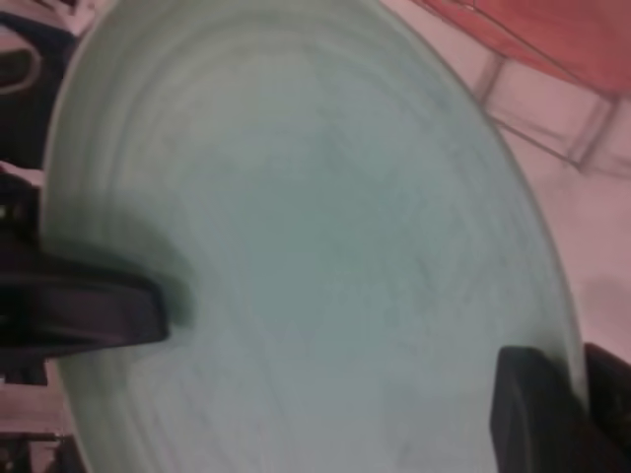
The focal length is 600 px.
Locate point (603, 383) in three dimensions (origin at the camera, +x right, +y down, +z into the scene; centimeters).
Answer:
(5.4, 2.6, 11.2)

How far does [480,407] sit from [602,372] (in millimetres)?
28

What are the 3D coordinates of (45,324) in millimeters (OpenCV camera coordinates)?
(-80, 25, 184)

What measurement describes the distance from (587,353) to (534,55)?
267 mm

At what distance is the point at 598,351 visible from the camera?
0.393 ft

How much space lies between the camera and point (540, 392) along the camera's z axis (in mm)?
102

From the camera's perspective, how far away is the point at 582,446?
0.293 feet

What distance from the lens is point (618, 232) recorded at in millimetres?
289

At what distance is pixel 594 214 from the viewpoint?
11.84 inches

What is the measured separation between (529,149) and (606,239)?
7.3cm

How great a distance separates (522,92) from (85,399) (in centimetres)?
28.6

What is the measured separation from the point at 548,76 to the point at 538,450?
303 mm

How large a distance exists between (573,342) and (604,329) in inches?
7.92

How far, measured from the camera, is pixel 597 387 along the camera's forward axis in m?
0.113

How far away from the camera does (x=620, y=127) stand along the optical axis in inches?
11.92

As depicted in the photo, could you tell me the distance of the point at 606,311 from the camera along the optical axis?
286 millimetres

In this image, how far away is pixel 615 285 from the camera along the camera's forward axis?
285mm

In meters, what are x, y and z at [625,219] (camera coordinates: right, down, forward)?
(0.150, -0.011, 0.288)
